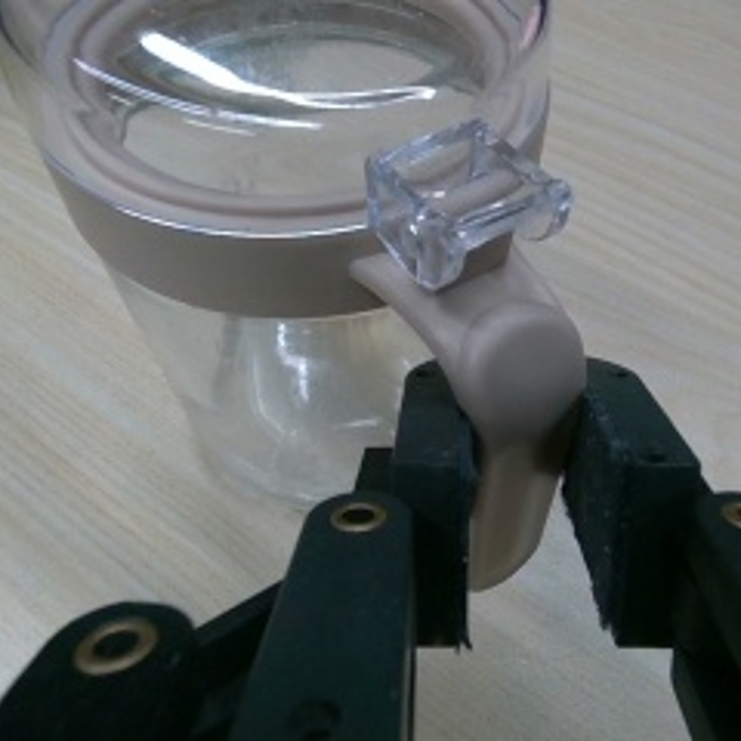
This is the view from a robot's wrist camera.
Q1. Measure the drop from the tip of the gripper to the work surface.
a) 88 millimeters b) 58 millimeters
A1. b

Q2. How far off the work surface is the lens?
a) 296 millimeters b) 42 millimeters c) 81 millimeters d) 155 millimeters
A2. d

